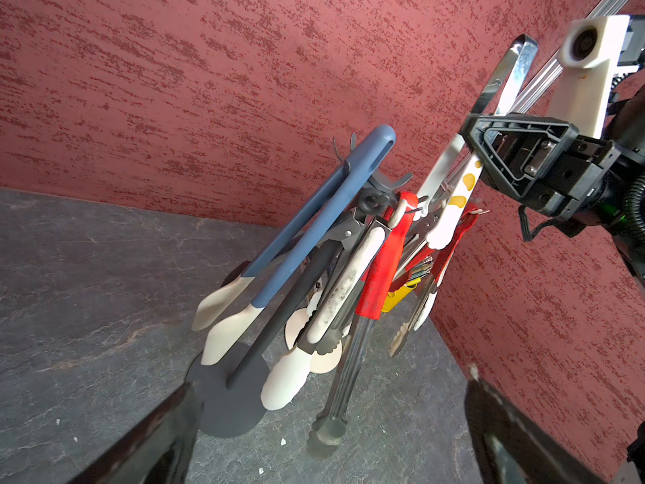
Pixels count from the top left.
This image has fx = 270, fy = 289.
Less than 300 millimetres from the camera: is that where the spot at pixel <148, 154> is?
no
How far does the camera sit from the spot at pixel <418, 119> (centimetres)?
67.8 centimetres
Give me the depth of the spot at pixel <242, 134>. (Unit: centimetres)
56.1 centimetres
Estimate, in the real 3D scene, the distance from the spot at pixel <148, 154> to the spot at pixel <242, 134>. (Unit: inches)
7.1 inches
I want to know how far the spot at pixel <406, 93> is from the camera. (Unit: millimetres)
612 millimetres
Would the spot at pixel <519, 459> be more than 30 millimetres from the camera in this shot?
yes
